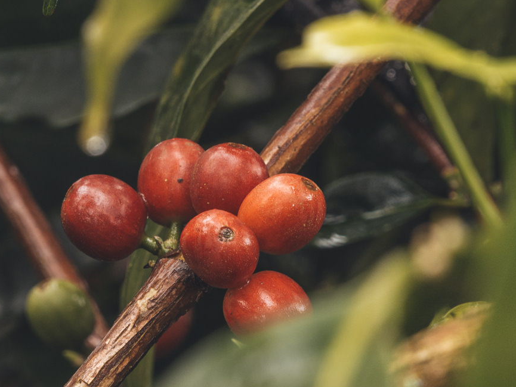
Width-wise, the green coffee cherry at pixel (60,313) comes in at 1.4cm.
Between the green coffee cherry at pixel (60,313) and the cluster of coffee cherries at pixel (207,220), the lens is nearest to the cluster of coffee cherries.
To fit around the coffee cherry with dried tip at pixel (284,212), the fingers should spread 1.3cm.
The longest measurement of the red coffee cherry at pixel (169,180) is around 1.5cm.
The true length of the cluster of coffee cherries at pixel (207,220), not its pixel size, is 3.9cm.
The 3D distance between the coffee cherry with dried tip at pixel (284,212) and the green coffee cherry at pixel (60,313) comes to 6.4cm.
